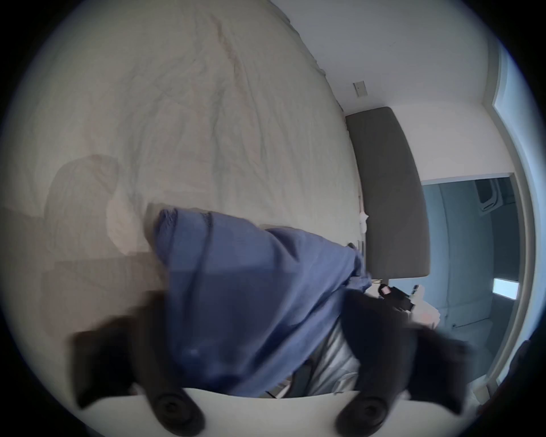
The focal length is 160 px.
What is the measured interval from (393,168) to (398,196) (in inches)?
8.87

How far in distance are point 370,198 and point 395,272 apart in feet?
1.827

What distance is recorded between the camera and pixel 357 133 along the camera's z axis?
1.169 meters

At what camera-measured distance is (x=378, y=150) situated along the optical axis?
104.0 cm

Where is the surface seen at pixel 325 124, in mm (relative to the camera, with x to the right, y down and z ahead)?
(161, -295, 431)

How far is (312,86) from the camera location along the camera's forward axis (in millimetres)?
418

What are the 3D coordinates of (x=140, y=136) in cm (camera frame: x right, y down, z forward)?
(-8.1, -5.1, 6.9)

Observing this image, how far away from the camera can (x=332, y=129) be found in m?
0.520

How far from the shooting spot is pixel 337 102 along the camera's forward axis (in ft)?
3.399

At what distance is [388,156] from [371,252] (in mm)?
750

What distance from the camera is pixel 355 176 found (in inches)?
34.03

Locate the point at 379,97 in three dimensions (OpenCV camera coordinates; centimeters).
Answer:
(95.9, -110.1, 97.4)

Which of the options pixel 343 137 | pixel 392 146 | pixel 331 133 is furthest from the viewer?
pixel 392 146

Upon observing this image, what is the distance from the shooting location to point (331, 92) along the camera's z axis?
85.1 centimetres

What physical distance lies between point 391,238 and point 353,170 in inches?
21.78

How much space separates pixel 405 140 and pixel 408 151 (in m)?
0.115

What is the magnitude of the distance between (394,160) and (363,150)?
0.273 meters

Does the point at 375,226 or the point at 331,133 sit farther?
the point at 375,226

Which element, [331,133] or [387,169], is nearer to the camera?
[331,133]

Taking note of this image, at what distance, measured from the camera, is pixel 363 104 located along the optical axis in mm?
1108

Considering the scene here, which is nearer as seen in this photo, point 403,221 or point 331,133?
point 331,133

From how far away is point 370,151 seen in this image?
1.083 meters

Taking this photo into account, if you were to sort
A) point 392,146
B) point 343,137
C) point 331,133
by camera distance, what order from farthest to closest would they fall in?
point 392,146
point 343,137
point 331,133
